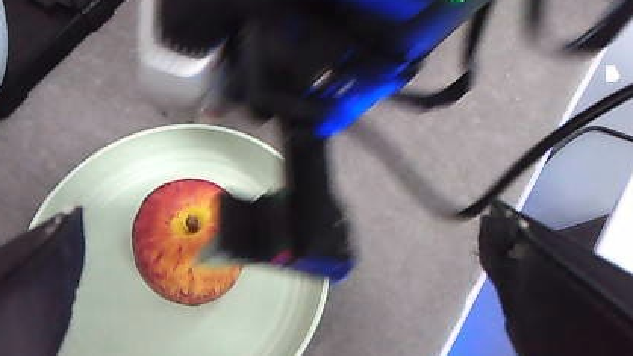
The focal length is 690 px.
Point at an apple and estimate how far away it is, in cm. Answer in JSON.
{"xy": [177, 215], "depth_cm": 41.1}
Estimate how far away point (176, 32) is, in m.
0.218
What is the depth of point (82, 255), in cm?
13.8
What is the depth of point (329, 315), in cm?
43.9
